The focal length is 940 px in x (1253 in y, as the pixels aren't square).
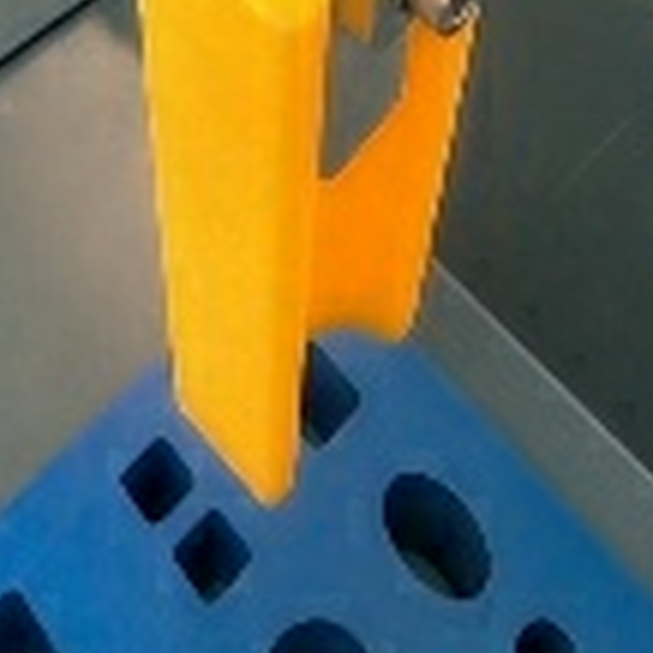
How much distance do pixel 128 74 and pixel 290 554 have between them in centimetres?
27.0

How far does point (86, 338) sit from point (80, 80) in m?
0.139

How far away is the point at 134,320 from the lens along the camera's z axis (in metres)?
0.459

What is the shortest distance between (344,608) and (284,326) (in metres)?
0.214

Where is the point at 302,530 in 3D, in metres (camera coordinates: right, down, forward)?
(-0.010, 0.058, 0.361)

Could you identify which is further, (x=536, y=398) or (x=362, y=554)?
(x=536, y=398)

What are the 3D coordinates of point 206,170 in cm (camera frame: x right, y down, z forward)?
(-1.8, -1.7, 13.5)

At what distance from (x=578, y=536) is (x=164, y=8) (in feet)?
0.949

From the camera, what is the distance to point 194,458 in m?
0.371

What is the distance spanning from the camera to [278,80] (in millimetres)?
115

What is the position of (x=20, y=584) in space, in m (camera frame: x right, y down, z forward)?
(-0.114, 0.072, 0.342)

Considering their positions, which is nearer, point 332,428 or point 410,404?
point 410,404

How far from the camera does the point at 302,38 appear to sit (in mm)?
111

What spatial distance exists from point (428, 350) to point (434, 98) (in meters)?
0.314

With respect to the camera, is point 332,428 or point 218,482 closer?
point 218,482

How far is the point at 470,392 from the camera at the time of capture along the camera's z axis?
0.455m

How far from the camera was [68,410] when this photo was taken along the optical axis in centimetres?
43.4

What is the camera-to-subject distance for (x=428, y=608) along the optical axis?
352 mm

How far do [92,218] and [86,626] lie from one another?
197 mm

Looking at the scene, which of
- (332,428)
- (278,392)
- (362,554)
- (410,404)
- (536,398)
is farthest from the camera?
(536,398)

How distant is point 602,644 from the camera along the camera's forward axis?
0.351 m

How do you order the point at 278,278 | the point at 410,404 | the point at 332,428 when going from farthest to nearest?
1. the point at 332,428
2. the point at 410,404
3. the point at 278,278

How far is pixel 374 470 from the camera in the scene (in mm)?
375
